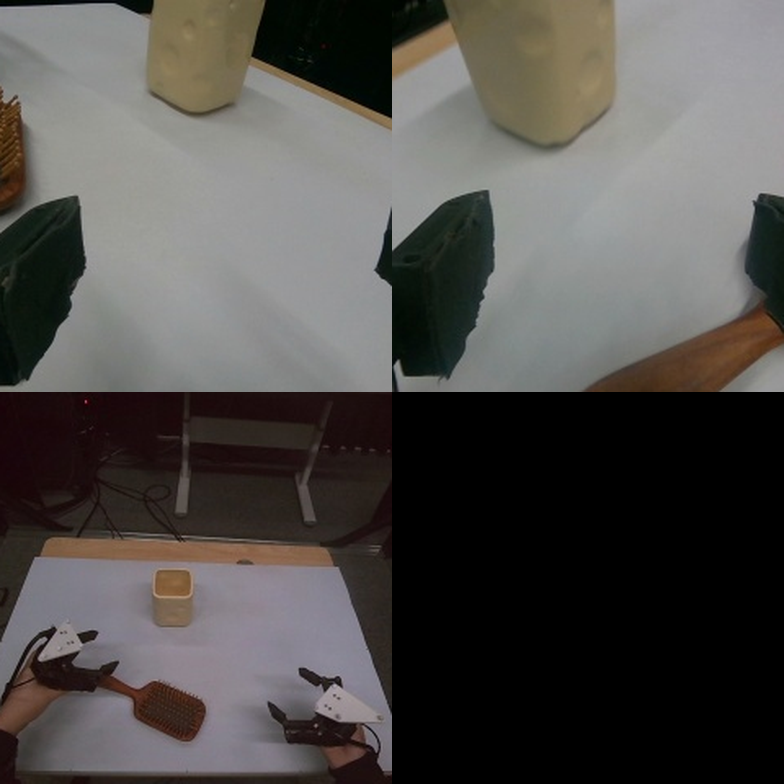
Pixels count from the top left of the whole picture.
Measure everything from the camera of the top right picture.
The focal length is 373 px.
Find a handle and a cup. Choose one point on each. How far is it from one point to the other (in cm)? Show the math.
Handle: at (687, 365), depth ≈ 15.0 cm
Cup: at (536, 67), depth ≈ 21.1 cm
Difference in the image plane ≈ 15.9 cm
Depth difference = 21.1 − 15.0 = 6.1 cm
Total distance = √(difference in the image plane² + depth difference²) = √(15.9² + 6.1²) = 17.0 cm
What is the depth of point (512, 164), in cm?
26.0
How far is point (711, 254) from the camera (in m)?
0.20
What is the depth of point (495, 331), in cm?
18.5
